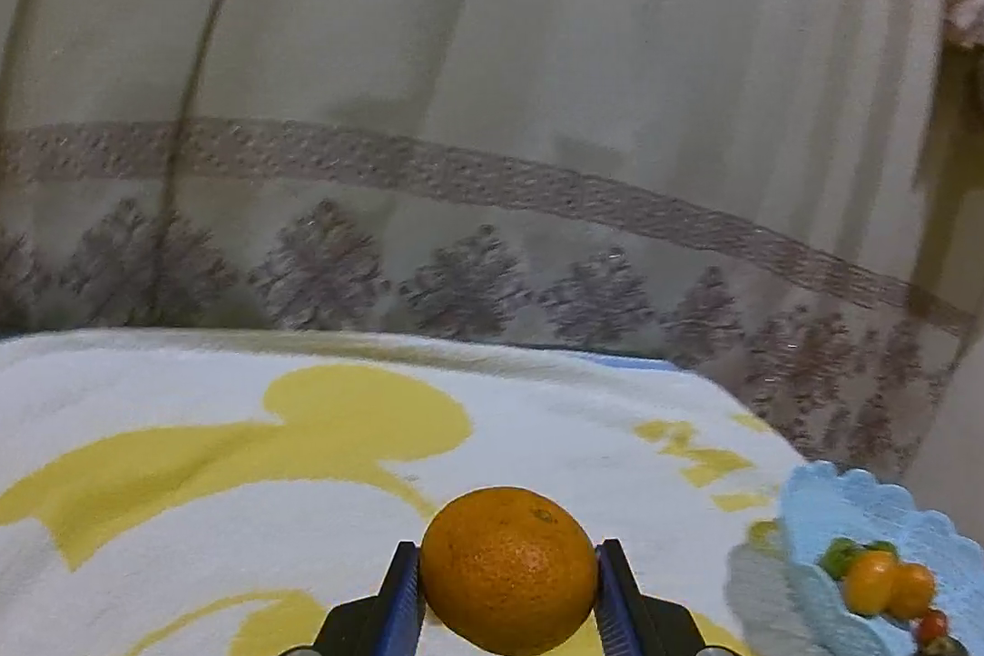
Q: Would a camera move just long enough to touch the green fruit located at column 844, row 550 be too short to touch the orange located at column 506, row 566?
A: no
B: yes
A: A
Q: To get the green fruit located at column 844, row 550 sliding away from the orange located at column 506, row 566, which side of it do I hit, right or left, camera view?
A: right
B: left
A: B
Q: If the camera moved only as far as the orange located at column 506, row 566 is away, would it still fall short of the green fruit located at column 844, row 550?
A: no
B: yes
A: B
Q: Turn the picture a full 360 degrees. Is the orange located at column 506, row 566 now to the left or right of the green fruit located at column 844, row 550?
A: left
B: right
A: A
